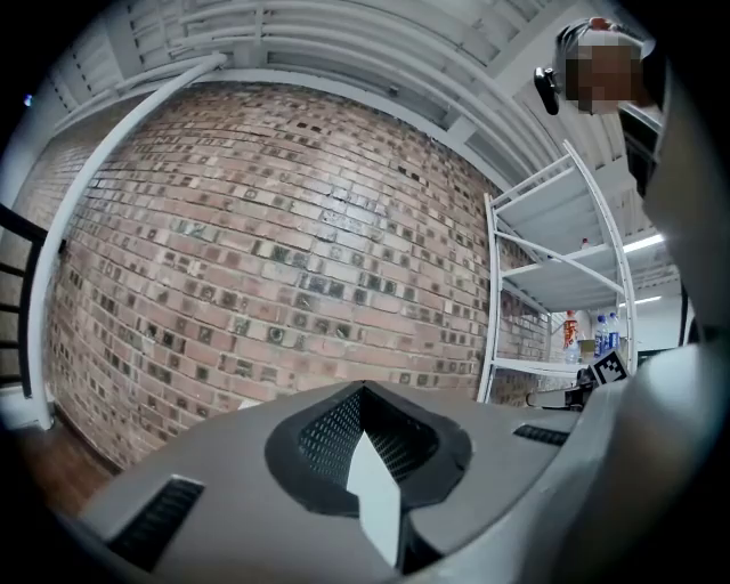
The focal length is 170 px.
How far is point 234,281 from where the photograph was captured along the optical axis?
1.482 ft

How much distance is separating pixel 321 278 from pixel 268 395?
39.6 cm

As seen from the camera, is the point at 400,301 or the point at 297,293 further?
the point at 400,301

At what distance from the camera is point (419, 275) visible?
664mm

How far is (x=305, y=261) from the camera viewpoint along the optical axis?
53.3 centimetres

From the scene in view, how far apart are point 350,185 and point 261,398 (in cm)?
82.2

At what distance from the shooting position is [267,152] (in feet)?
1.788

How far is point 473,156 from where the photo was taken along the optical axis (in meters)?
1.068

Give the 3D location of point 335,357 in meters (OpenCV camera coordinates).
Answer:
(-0.092, 0.211, 0.514)

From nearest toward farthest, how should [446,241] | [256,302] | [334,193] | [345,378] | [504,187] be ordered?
[256,302] < [345,378] < [334,193] < [446,241] < [504,187]

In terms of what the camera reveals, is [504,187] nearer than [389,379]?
No

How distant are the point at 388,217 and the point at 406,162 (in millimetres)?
409

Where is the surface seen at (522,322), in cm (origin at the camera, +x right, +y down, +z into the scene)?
(103.9, 21.2, 89.4)

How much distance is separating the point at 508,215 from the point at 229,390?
1547 millimetres

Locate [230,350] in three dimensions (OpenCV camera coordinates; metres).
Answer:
(-0.395, 0.179, 0.417)

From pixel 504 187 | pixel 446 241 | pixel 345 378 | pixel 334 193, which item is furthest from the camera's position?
pixel 504 187

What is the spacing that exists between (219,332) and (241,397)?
20.6 centimetres

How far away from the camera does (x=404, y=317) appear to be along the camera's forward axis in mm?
613

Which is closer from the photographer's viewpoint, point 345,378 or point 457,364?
point 345,378

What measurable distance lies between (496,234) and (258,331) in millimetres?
1189

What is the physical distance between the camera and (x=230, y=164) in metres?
0.489

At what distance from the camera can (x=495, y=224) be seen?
833 millimetres

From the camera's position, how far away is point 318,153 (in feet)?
2.027
